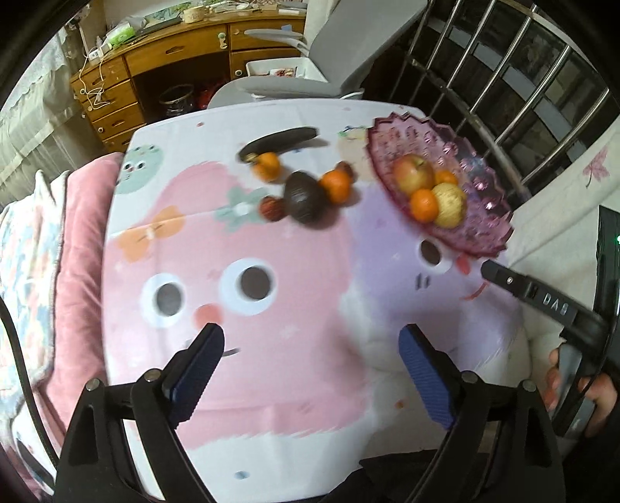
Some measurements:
What's farther from the viewpoint: pixel [412, 276] or pixel [471, 97]?

pixel [471, 97]

I want to know how far pixel [471, 97] is from pixel [228, 111]. A rough figure will do.

around 60 cm

Give me the range from the camera to pixel [179, 330]. A rough figure will do.

around 24 cm

